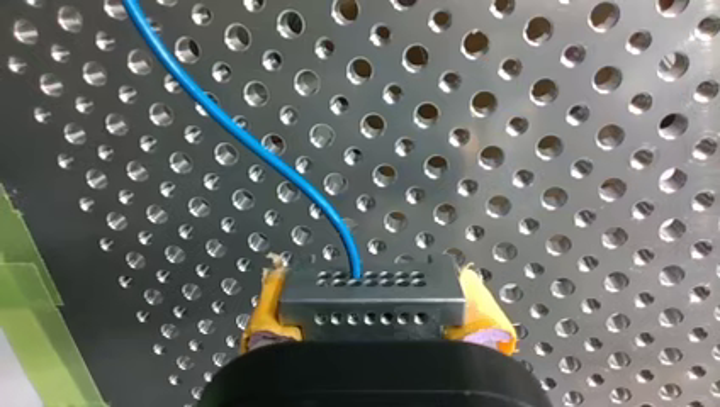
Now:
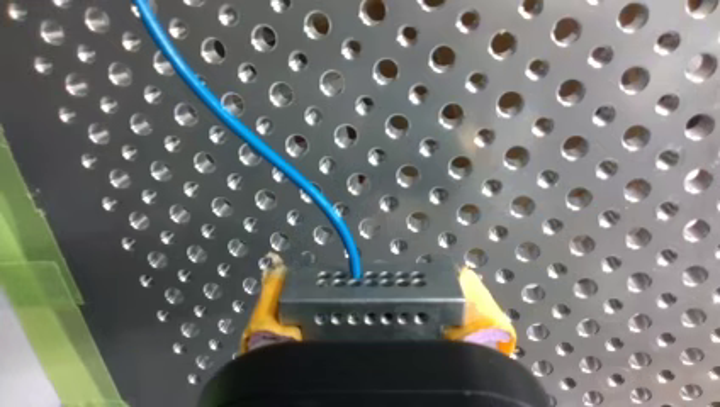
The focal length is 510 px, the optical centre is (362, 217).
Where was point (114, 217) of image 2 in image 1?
[92, 218]
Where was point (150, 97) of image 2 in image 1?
[125, 97]
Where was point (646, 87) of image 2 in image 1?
[618, 86]
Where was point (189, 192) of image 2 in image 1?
[166, 192]
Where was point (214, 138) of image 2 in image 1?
[190, 138]
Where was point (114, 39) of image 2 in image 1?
[88, 39]
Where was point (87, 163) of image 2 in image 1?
[63, 164]
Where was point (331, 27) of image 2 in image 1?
[305, 27]
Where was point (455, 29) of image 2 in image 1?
[428, 29]
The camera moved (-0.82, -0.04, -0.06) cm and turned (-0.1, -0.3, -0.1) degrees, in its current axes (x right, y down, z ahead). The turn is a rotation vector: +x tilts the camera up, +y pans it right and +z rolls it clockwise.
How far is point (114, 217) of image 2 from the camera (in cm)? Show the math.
In image 1: (92, 218)
Lens distortion: small
Without the rotation = (92, 218) rotated by (0.1, 0.3, 0.1) degrees = (95, 217)
Parallax in x = 95 - 114 = -19 px
Pixels from centre = 95 - 362 = -267 px
Depth = (focal length × move right - pixels from centre × move ahead) / parallax = (510 × (-0.82) - (-267) × (-0.06)) / (-19) = (-418.2 - 16.02) / (-19) = -434.22 / (-19) = 22.9 cm
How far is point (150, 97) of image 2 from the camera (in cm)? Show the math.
In image 1: (125, 97)
Lens distortion: small
Without the rotation = (125, 97) rotated by (0.1, 0.3, 0.1) degrees = (128, 96)
Parallax in x = 128 - 150 = -22 px
Pixels from centre = 128 - 362 = -234 px
Depth = (focal length × move right - pixels from centre × move ahead) / parallax = (510 × (-0.82) - (-234) × (-0.06)) / (-22) = (-418.2 - 14.04) / (-22) = -432.24 / (-22) = 19.6 cm
